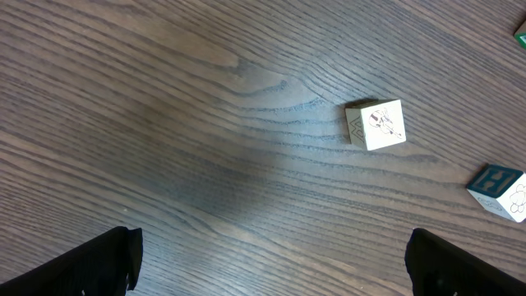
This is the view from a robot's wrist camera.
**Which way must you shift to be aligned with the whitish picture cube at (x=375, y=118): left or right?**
Right.

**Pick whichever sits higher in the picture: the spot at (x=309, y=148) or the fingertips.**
The spot at (x=309, y=148).

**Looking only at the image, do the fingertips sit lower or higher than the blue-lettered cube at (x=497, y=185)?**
Lower.

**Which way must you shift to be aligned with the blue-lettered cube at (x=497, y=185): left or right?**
Right.

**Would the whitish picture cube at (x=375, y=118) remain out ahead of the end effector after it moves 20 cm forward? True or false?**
False.

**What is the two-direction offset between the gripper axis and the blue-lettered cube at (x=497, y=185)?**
0.192 m right, 0.050 m down.

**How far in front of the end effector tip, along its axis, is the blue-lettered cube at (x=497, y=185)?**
0.111 m.

